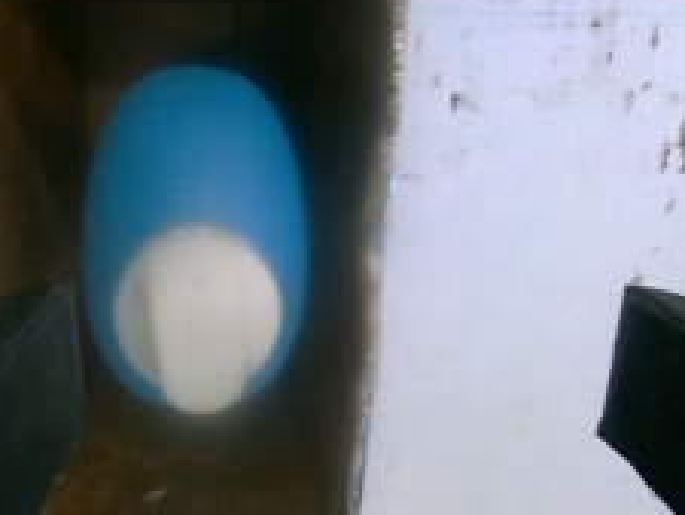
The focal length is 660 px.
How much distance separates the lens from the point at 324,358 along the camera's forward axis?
0.200 m

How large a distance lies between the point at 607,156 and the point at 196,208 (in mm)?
273

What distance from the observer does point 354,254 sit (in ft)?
0.542

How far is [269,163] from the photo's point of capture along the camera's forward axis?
15.2 cm

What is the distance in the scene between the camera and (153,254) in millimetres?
124

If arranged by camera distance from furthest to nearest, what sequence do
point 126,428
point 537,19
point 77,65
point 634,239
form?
point 634,239
point 537,19
point 77,65
point 126,428

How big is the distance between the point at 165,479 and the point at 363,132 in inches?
4.91

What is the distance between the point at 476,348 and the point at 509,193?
8.5 cm

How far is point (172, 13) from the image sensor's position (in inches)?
11.28

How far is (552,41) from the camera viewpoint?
329mm

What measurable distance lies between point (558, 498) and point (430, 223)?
0.624 ft

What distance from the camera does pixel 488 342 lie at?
0.364 m

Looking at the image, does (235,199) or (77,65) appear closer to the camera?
(235,199)

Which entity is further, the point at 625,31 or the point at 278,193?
the point at 625,31

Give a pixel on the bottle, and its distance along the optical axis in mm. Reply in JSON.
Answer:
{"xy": [193, 196], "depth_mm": 137}

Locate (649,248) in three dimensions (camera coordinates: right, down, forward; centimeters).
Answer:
(16.2, -0.5, 36.9)

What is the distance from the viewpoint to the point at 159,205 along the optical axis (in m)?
0.135

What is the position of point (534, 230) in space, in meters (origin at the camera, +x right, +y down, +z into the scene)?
(0.097, -0.014, 0.352)
